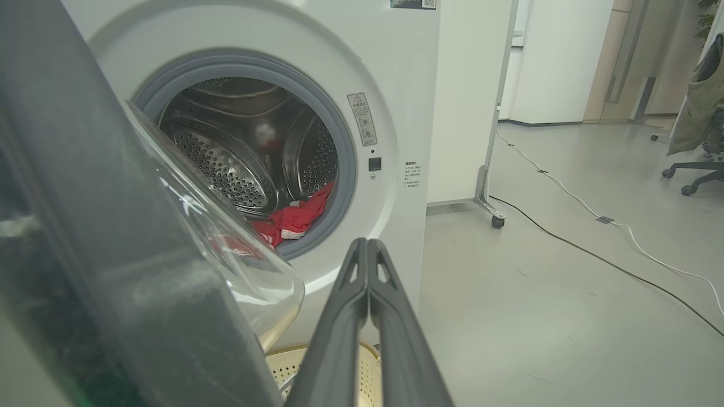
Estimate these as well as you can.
the depth at pixel x=179, y=25? Answer: 272 millimetres, roughly.
In this picture, how far from the camera is pixel x=387, y=211? Answer: 469 millimetres, roughly.
So how far is the clothes located at x=294, y=217 from pixel x=326, y=55? Answer: Around 249 millimetres.
Which is nearer to the camera, would you say: pixel x=464, y=186 or the clothes located at x=294, y=217? Answer: Should be the clothes located at x=294, y=217.
At what distance from the camera does pixel x=467, y=194 appear? Answer: Somewhere near 1193 millimetres.
Camera-to-pixel x=326, y=55 range? Answer: 332 millimetres or so.
Please tell me the depth of pixel x=444, y=260 as seen from the camera. Answer: Around 1014 millimetres.
